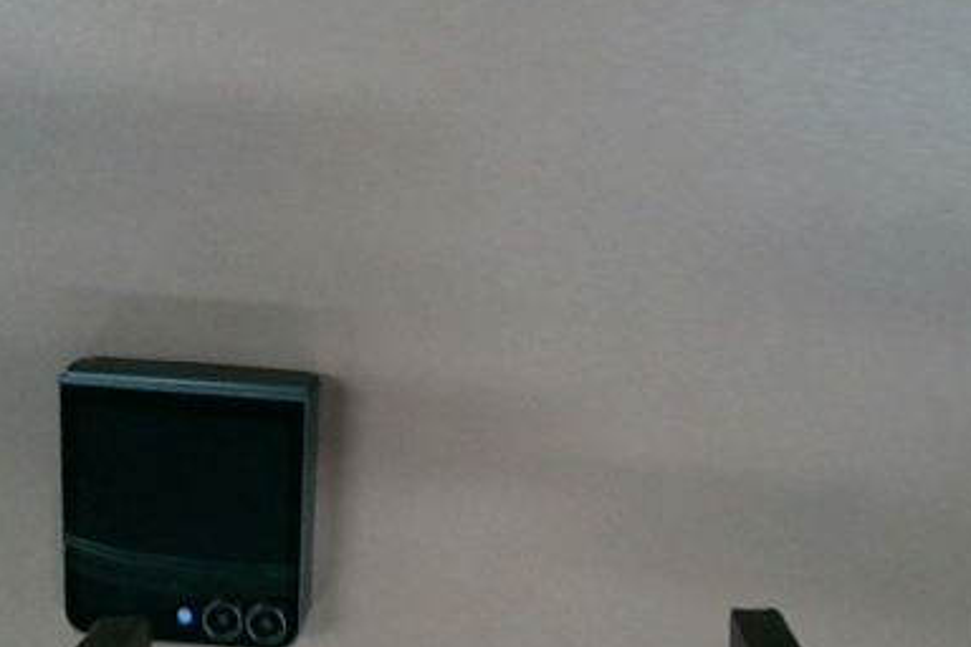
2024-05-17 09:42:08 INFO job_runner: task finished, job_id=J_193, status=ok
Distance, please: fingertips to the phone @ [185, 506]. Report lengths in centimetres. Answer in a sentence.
The separation between the fingertips and the phone @ [185, 506] measures 13.9 centimetres.
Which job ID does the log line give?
The log line gives the job ID J_193.
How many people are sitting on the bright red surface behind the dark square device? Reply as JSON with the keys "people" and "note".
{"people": 0, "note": "The surface is a plain greyish colour, not bright red, and no people are visible."}
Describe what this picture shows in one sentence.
A dark folded flip phone with two round camera lenses lies on a plain greyish surface, with the dark tips of a gripper showing at the bottom edge.
